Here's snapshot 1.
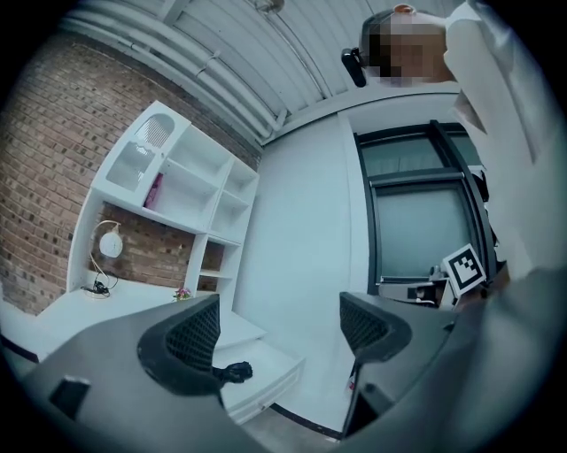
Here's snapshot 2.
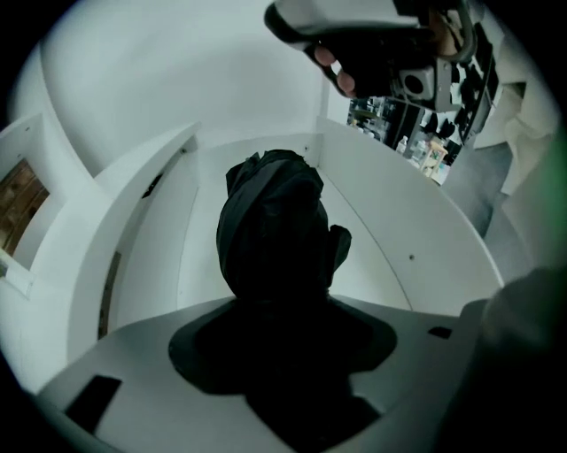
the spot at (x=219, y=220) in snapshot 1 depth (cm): 110.9
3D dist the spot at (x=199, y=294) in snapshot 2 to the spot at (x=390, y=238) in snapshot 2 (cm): 51.6
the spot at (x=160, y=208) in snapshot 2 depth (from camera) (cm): 26.9
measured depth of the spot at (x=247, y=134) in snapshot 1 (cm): 145.6
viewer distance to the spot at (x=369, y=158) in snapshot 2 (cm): 32.8
